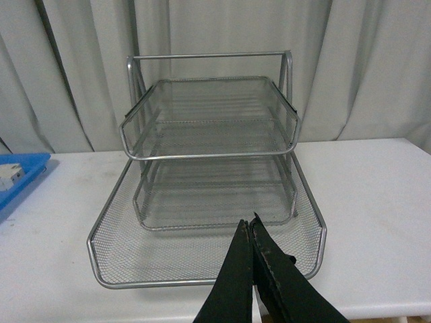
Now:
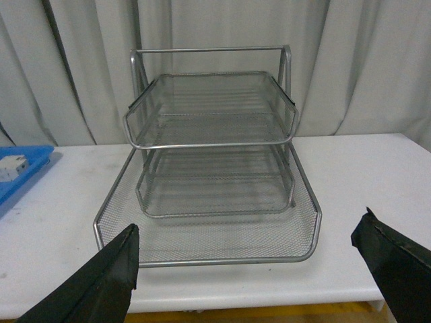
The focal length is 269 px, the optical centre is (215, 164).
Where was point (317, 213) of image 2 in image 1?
[322, 229]
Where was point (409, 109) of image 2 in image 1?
[413, 114]
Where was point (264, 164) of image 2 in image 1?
[265, 171]
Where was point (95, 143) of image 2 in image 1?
[92, 150]
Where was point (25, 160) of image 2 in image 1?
[21, 169]
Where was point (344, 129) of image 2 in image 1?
[346, 134]
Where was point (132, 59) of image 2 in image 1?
[129, 66]
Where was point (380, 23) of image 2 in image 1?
[383, 27]
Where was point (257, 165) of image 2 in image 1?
[258, 172]
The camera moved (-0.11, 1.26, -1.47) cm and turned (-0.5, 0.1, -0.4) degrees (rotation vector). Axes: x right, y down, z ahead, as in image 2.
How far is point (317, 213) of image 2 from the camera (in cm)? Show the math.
In image 1: (322, 229)
Lens distortion: small
Corrected for the turn = (322, 229) rotated by (0.5, -0.1, 0.4) degrees = (321, 227)
Disparity in y = 227 - 213 = 14 px
Pixels from centre = 227 - 164 = 63 px
Depth = (focal length * move down - pixels from centre * move ahead) / disparity = (269 * 1.26 - 63 * (-1.47)) / 14 = (338.94 - (-92.61)) / 14 = 431.55 / 14 = 30.8 cm
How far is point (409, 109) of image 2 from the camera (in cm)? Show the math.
In image 1: (413, 114)
Lens distortion: small
Corrected for the turn = (413, 114) rotated by (0.5, -0.1, 0.4) degrees = (413, 113)
Disparity in x = 413 - 409 = 4 px, too small to triangulate
Estimated depth ≈ 69.7 cm
